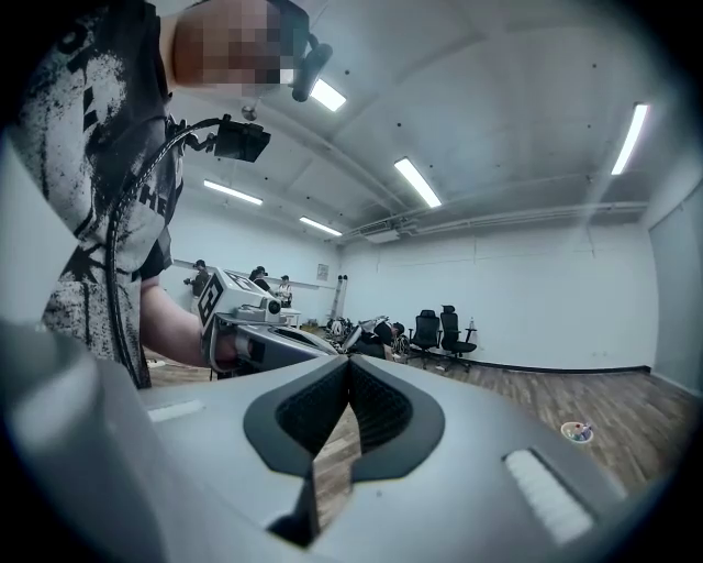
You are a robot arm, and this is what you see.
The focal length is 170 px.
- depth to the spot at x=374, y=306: 16ft.
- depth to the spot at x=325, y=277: 20ft.
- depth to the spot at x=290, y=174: 10ft.
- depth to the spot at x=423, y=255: 13ft.
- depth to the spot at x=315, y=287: 19ft.
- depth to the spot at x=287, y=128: 6ft.
